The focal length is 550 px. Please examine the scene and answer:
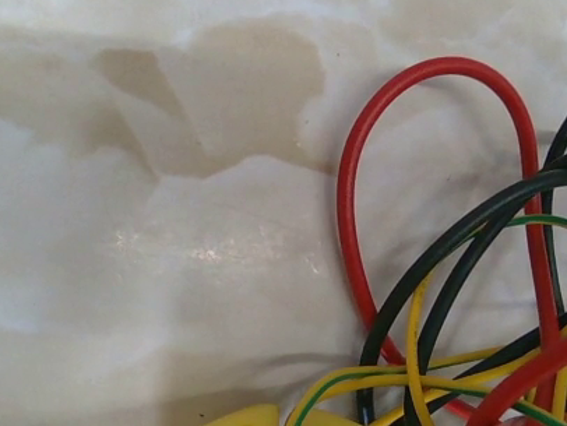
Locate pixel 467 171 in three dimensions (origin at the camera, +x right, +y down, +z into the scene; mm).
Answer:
(39, -9, 119)

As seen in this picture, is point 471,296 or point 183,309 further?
point 471,296

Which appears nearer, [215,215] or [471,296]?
[215,215]

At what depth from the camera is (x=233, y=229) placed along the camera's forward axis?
0.094m

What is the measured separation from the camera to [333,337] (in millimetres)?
103

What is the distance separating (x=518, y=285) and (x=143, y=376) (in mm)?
86

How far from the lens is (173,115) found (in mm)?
90

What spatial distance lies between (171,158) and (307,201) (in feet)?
0.086

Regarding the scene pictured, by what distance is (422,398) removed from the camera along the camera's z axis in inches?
3.65

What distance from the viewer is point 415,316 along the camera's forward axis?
102mm

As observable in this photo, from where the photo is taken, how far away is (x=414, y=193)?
0.367 ft

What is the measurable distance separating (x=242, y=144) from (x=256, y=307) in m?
0.028

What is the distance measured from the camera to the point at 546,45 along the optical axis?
0.130 meters

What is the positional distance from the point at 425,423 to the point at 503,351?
0.027 meters

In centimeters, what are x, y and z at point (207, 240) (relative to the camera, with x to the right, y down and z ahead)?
(-1.3, 0.5, 9.2)

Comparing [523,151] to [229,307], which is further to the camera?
[523,151]

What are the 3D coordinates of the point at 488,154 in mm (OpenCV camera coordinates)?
(45, -13, 122)

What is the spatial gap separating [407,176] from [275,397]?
0.164 ft

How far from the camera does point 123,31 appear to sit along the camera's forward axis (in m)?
0.086

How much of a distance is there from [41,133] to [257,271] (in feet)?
0.135

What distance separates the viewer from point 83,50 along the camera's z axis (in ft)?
0.275
